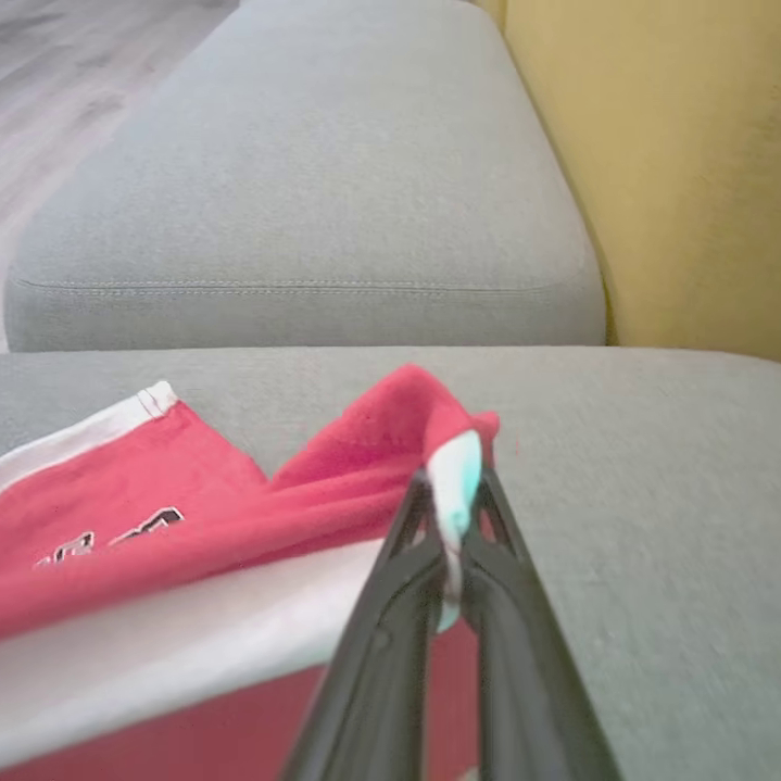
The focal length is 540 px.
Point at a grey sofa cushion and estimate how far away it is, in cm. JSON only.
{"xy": [323, 203], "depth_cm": 49.3}
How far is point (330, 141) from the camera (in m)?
0.560
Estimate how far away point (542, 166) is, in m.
0.595
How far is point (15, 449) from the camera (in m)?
0.271
